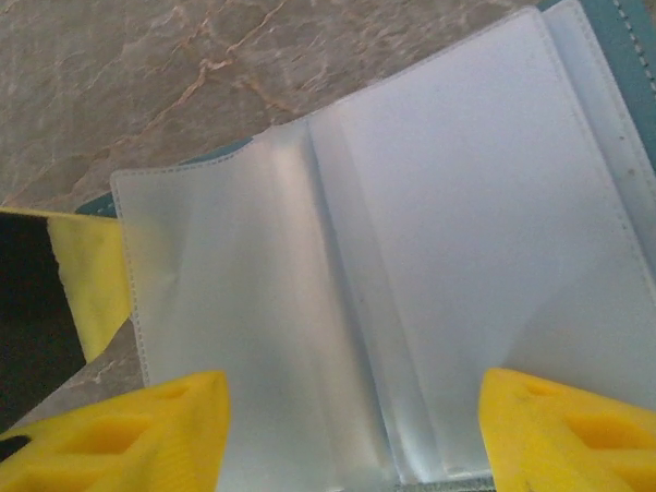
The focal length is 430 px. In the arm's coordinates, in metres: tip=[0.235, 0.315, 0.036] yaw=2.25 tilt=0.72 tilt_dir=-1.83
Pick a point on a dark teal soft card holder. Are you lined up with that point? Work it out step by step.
Dark teal soft card holder: at (436, 234)
Going straight down, the gripper lands at: (376, 377)
Offset right in the picture ≈ 0.015 m
Offset up in the picture ≈ 0.035 m
Picture right, in the arm's axes = (cos(yaw), sin(yaw)) = (cos(2.25), sin(2.25)) = (-0.628, 0.778)
Picture up, in the arm's axes = (-sin(yaw), cos(yaw)) = (-0.778, -0.628)
Move = offset right × picture right + offset up × picture up = 0.015 × (-0.628, 0.778) + 0.035 × (-0.778, -0.628) = (-0.037, -0.010) m
New position = tip + move = (0.235, 0.315) + (-0.037, -0.010) = (0.198, 0.305) m
Length of the move = √((-0.037)² + (-0.010)²) = 0.038 m
Lined up (within 0.02 m)? 0.038 ≥ 0.02, so no
